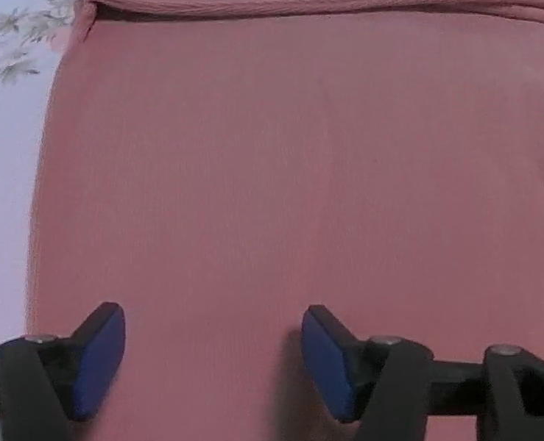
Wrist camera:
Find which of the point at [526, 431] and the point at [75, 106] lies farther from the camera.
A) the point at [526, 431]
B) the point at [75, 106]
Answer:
B)
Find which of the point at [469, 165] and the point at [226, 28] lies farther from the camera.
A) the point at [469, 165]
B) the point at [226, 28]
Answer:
B)
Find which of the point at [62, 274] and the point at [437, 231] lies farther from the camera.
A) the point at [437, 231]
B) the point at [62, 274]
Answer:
A)
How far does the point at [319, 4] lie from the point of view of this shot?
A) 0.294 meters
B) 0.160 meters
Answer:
A)
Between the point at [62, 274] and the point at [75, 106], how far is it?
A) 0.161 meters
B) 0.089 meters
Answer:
B)
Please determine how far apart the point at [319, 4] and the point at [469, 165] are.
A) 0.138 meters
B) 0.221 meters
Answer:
A)
